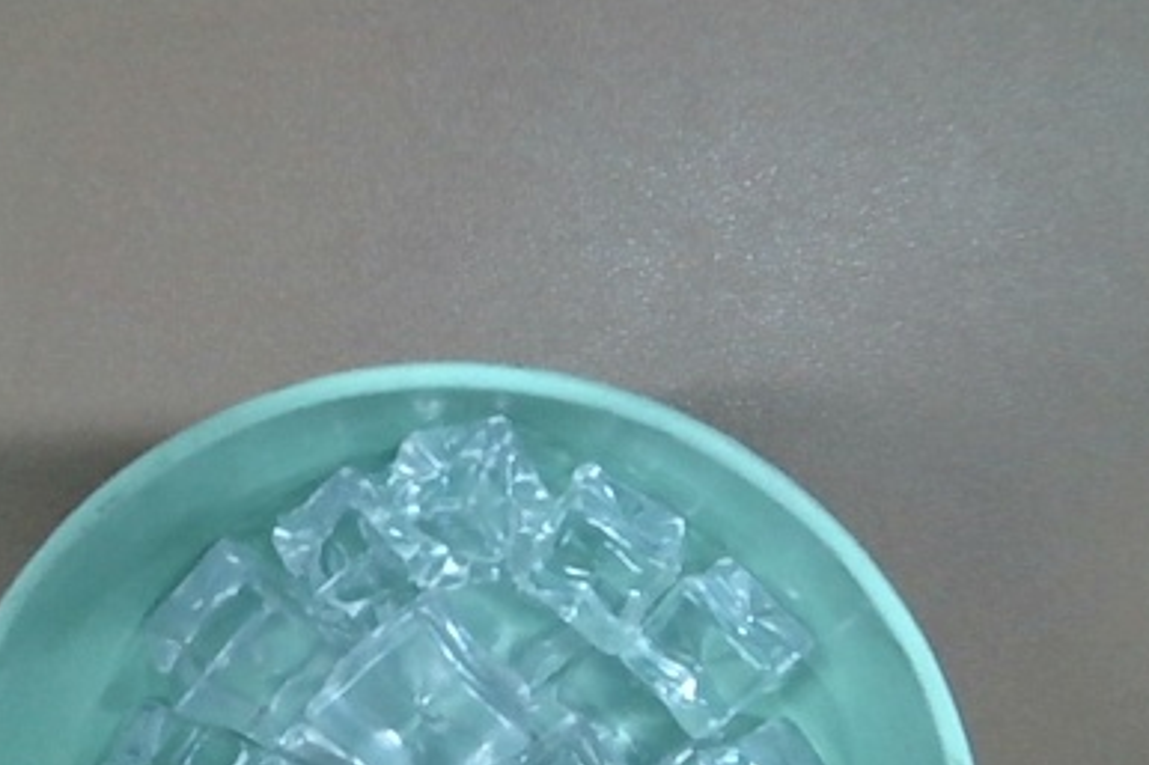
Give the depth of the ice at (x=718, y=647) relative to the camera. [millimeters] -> It's about 163 millimeters away.
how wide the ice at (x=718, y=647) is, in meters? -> Just about 0.021 meters.
